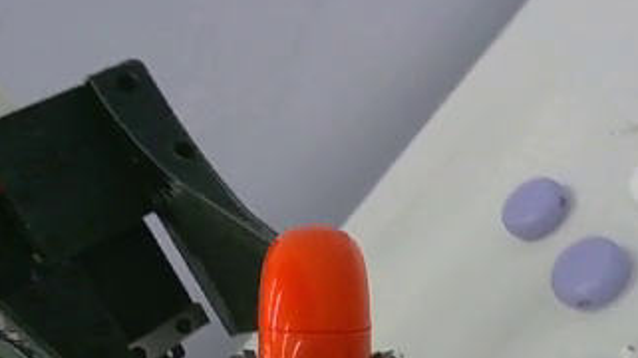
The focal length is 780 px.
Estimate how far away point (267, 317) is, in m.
0.135
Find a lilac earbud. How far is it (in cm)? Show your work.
Position in the image: (595, 267)
Edge pixels: (575, 306), (608, 239)
Span in the image = √((608 - 575)² + (306 - 239)²) = 75 px
Actual span ≈ 4.8 cm
Depth = focal length · actual span / span in the image = 780 · 4.8 / 75 = 49.9 cm
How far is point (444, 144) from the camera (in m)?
0.741
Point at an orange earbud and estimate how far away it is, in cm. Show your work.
Position in the image: (317, 303)
Edge pixels: (259, 354), (370, 354)
Span in the image = 370 - 259 = 111 px
Actual span ≈ 1.9 cm
Depth = focal length · actual span / span in the image = 780 · 1.9 / 111 = 13.4 cm
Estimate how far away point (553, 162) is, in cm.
60.4
